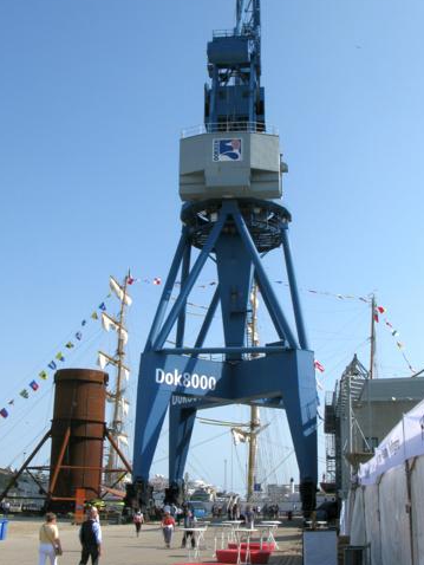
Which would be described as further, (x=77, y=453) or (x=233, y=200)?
(x=77, y=453)

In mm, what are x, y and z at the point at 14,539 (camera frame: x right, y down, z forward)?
(-7124, 9282, 26555)

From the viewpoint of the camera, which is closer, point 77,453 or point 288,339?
point 288,339

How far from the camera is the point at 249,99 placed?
4095cm

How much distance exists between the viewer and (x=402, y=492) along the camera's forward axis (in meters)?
8.85

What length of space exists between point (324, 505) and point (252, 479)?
123 ft

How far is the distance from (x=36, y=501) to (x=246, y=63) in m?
56.3

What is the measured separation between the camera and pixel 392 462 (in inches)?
349

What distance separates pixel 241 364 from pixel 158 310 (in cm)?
502

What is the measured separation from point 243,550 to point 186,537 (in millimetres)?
5013

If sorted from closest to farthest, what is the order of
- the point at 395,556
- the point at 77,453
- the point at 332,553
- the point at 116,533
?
the point at 395,556
the point at 332,553
the point at 116,533
the point at 77,453

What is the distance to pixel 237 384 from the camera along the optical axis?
36.8 metres

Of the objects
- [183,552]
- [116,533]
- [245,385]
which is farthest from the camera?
[245,385]

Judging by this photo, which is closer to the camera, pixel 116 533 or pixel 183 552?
pixel 183 552

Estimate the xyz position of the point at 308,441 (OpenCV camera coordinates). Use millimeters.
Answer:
(4420, 7246, 33357)

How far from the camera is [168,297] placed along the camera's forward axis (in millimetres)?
36625

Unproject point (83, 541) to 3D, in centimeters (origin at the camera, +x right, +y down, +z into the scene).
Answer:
(-227, 458, 1297)

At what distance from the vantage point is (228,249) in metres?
38.7

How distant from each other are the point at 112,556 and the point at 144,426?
14007mm

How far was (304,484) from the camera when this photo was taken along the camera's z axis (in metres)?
33.1

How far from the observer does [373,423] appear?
112ft

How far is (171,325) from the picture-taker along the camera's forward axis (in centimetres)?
3484

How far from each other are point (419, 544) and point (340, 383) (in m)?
30.3
